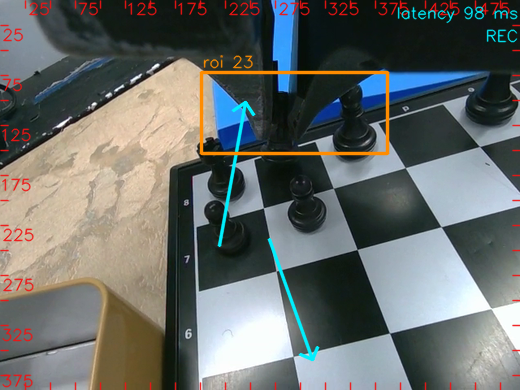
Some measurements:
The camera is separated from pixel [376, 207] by 14 centimeters.
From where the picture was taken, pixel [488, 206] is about 13 centimeters away.
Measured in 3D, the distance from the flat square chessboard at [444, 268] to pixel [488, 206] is 3 centimeters.
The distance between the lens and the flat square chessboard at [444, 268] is 12 centimeters.
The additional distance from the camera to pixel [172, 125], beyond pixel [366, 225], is 11 centimeters.
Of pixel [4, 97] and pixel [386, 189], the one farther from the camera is pixel [4, 97].
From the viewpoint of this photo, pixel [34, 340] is 14 centimeters away.
